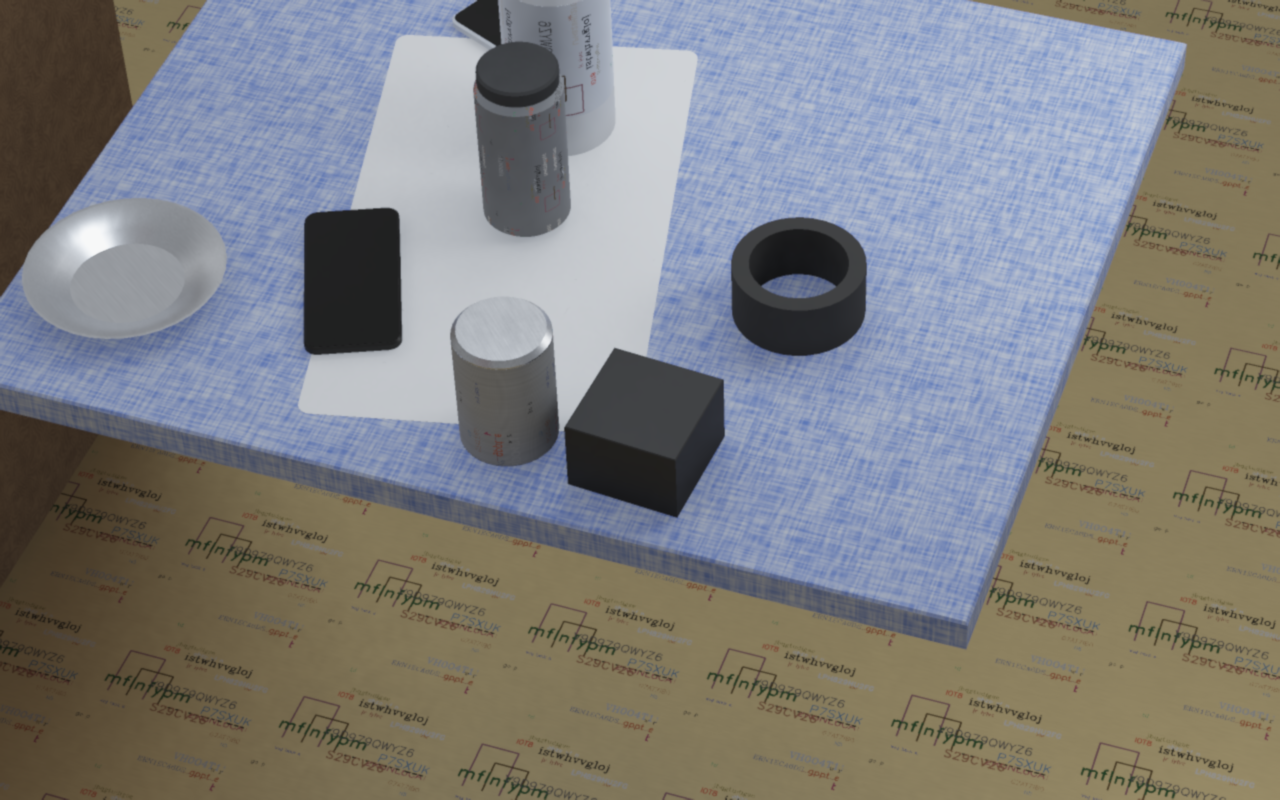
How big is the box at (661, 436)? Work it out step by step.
Actual size ≈ 11.0 cm
Opposite edges: (575, 410), (714, 453)
Size in pixels = sqrt((714 - 575)^2 + (453 - 410)^2) = 145 px
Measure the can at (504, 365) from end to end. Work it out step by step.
Actual size ≈ 12.5 cm
Opposite edges: (498, 297), (513, 465)
Size in pixels = sqrt((513 - 498)^2 + (465 - 297)^2) = 169 px
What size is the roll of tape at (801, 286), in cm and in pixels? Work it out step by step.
Actual size ≈ 10.1 cm
Opposite edges: (731, 286), (865, 286)
Size in pixels = 865 - 731 = 134 px
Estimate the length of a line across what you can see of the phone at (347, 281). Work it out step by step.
Actual size ≈ 7.4 cm
Opposite edges: (304, 282), (400, 280)
Size in pixels = sqrt((400 - 304)^2 + (282 - 280)^2) = 96 px
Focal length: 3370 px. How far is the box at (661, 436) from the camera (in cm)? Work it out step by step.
Distance = focal length * actual size / size in pixels = 3370 * 11.0 / 145 = 255.7 cm
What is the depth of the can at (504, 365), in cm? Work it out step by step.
Distance = focal length * actual size / size in pixels = 3370 * 12.5 / 169 = 249.3 cm
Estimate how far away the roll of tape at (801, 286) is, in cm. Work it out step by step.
Distance = focal length * actual size / size in pixels = 3370 * 10.1 / 134 = 254.0 cm
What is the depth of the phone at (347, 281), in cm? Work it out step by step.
Distance = focal length * actual size / size in pixels = 3370 * 7.4 / 96 = 259.8 cm
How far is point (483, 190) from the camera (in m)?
2.64
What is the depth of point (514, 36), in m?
2.64
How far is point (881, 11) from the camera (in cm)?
283.2
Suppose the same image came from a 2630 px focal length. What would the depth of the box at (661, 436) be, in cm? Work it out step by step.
Distance = focal length * actual size / size in pixels = 2630 * 11.0 / 145 = 199.5 cm
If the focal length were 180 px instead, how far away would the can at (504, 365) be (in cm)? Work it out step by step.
Distance = focal length * actual size / size in pixels = 180 * 12.5 / 169 = 13.3 cm
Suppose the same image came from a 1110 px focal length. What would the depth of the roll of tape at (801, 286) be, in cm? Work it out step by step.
Distance = focal length * actual size / size in pixels = 1110 * 10.1 / 134 = 83.7 cm
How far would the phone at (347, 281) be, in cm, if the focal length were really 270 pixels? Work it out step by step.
Distance = focal length * actual size / size in pixels = 270 * 7.4 / 96 = 20.8 cm
